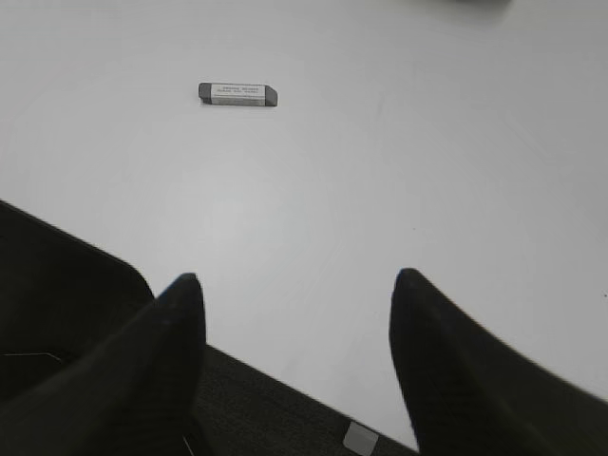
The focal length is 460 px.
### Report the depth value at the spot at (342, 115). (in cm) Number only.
39.3

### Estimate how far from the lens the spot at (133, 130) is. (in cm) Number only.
37.2

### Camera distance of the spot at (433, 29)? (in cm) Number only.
44.2

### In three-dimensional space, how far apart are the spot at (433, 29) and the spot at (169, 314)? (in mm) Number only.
423

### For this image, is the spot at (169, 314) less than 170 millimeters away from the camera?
yes

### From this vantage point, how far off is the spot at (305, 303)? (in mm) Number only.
324

